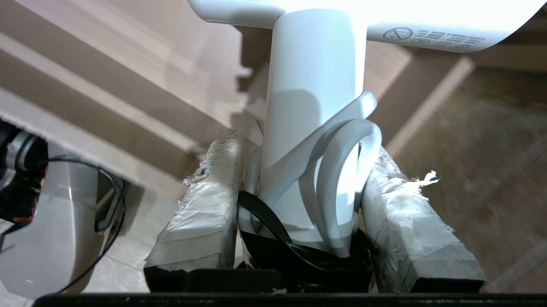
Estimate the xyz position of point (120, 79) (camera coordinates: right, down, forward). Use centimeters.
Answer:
(-21.1, -10.0, 37.5)

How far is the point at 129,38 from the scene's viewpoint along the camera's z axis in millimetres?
386

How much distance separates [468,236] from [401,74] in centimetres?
24.0

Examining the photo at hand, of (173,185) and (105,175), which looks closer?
(173,185)

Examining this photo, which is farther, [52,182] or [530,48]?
[52,182]

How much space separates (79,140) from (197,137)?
0.144 meters

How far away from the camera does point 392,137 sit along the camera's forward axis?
14.32 inches

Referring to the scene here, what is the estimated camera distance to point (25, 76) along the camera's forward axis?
0.294 metres

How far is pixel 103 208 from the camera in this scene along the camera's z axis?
59.0cm

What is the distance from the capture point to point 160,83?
16.21 inches

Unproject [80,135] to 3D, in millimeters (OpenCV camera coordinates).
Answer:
(-197, -18, 277)

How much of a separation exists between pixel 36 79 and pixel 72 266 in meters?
0.457

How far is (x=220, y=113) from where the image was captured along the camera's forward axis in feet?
1.423

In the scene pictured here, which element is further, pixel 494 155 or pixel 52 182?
pixel 52 182

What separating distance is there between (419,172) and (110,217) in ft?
2.061

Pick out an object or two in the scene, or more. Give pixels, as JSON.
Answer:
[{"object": "coiled white cord", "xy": [329, 177]}]

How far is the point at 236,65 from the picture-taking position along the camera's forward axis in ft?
1.333

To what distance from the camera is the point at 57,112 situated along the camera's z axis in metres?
0.281
